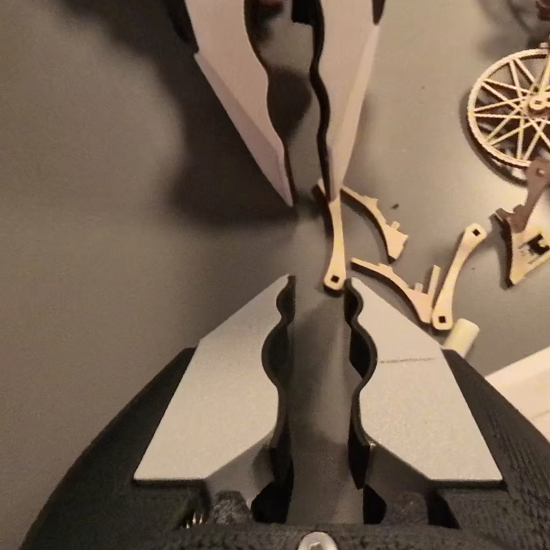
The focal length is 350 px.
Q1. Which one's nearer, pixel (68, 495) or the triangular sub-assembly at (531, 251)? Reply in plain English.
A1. When pixel (68, 495) and the triangular sub-assembly at (531, 251) are compared by distance to the camera, the closer is pixel (68, 495).

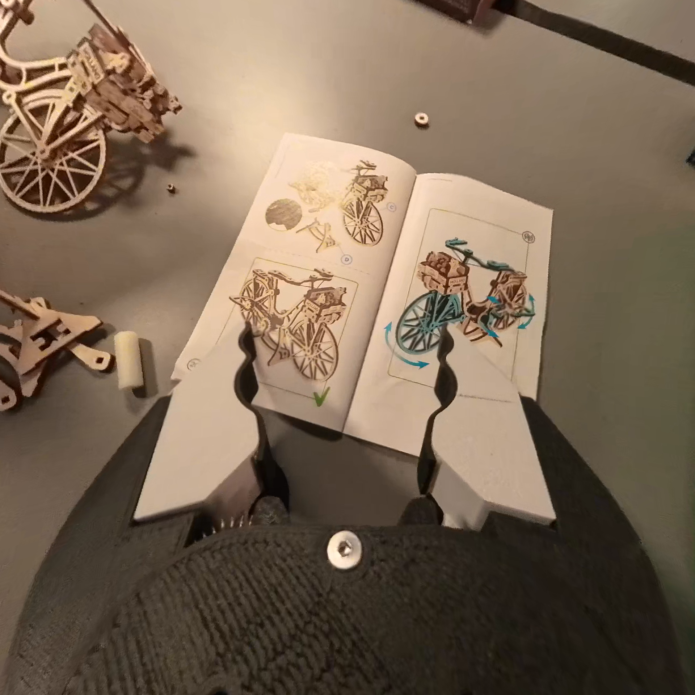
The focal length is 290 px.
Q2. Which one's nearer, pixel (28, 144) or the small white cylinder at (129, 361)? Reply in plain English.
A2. When pixel (28, 144) and the small white cylinder at (129, 361) are compared by distance to the camera, the closer is the small white cylinder at (129, 361).

